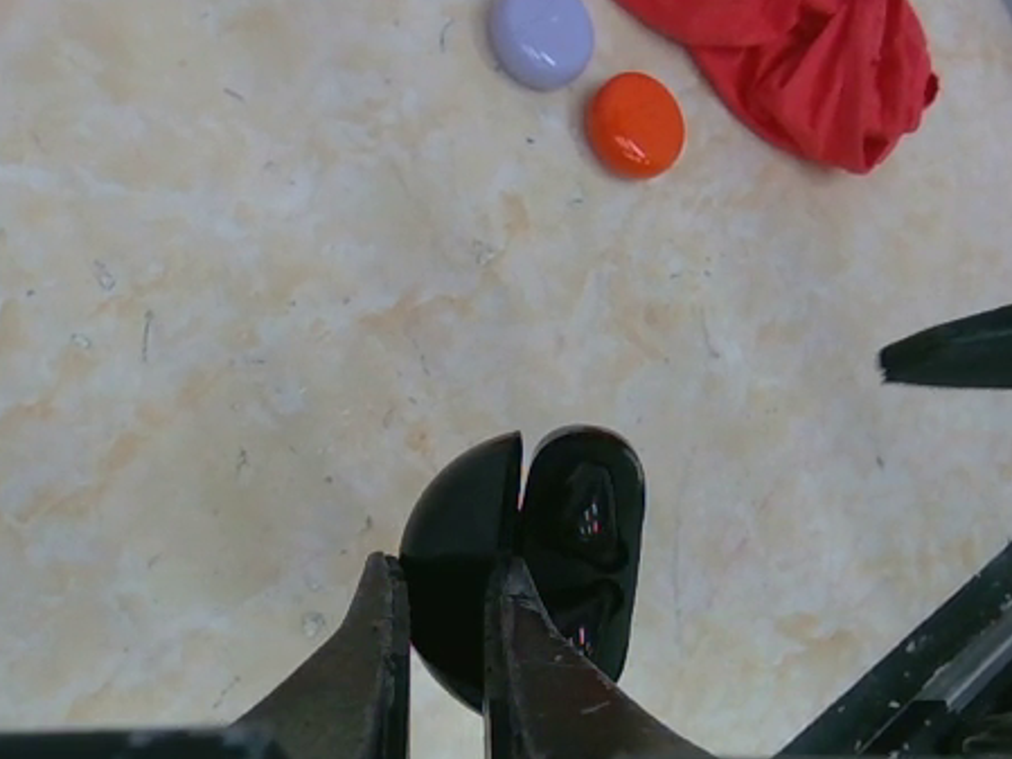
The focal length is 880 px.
Input: Is the orange disc @ (x=632, y=118)'s width bigger than 1.1 in? (yes/no)
Output: yes
Input: How far is it from the orange disc @ (x=632, y=118) over to the lilac disc @ (x=542, y=32)? Tell me briefly.
Output: 2 in
